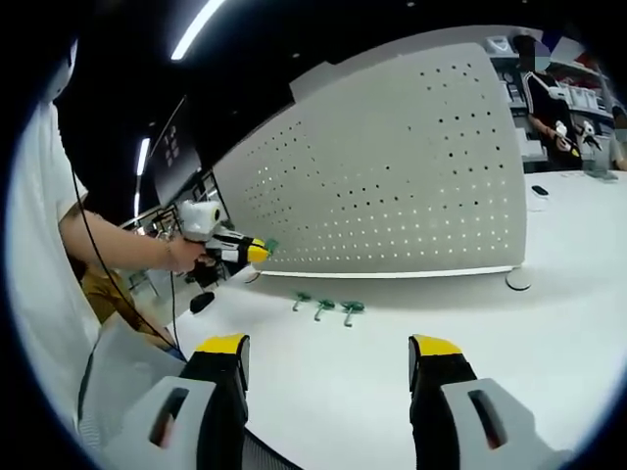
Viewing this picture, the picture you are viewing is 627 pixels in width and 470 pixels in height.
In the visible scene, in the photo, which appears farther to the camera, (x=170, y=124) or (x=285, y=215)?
(x=170, y=124)

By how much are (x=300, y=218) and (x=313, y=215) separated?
0.037 metres

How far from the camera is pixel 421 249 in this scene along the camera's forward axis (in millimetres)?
332

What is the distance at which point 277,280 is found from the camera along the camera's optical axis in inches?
22.10

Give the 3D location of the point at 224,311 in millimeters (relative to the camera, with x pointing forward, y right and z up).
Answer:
(482, -266, -188)

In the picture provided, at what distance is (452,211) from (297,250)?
35.2 centimetres

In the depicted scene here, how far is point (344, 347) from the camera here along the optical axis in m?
0.268

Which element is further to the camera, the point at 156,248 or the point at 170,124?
the point at 170,124

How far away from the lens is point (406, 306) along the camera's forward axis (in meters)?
0.299

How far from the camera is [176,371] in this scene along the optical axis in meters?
0.257

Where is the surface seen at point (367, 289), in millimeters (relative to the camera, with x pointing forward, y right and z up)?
(384, 82, -93)

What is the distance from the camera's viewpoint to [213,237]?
1.211ft

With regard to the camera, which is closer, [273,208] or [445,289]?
[445,289]

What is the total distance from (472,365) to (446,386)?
19.2 cm

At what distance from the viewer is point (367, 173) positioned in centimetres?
32.5

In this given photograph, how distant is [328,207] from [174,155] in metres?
0.809

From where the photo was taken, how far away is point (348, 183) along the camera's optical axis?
35.1cm

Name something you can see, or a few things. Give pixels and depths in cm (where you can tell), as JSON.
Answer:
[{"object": "round white disc", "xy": [520, 281]}, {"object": "pegboard", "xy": [392, 176], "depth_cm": 30.5}, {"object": "green hook", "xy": [270, 246], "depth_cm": 39.9}]
